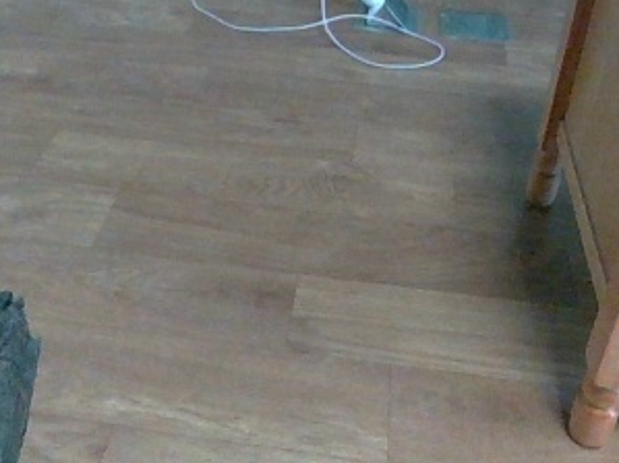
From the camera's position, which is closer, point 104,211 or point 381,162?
point 104,211

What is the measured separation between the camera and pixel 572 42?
2.904 ft

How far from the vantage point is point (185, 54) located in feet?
4.252

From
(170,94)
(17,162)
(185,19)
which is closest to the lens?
(17,162)

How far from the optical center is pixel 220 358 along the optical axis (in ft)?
2.690

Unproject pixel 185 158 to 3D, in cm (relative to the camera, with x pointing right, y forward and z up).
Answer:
(-16.3, 107.5, 9.7)

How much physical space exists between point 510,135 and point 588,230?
40.0 cm

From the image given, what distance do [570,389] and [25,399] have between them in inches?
30.70

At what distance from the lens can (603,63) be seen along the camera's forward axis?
2.568 ft

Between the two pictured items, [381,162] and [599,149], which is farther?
[381,162]

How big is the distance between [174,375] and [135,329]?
7.5cm

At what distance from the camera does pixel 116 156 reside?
1.069 metres

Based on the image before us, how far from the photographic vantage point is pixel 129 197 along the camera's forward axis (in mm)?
1008

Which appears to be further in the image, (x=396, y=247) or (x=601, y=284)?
(x=396, y=247)

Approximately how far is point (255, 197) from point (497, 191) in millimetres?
310

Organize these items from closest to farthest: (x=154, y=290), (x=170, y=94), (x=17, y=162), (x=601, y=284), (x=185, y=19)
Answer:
1. (x=601, y=284)
2. (x=154, y=290)
3. (x=17, y=162)
4. (x=170, y=94)
5. (x=185, y=19)

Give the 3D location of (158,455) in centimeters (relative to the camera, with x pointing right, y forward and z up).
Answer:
(-13.1, 72.6, -19.3)

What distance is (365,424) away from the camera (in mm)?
766

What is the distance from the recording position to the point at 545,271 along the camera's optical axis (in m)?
0.952

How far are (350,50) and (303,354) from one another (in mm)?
662

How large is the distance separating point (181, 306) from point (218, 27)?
65.9 centimetres

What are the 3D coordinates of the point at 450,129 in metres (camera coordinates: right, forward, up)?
(0.199, 1.170, 0.146)

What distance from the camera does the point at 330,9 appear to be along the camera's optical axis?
4.803ft
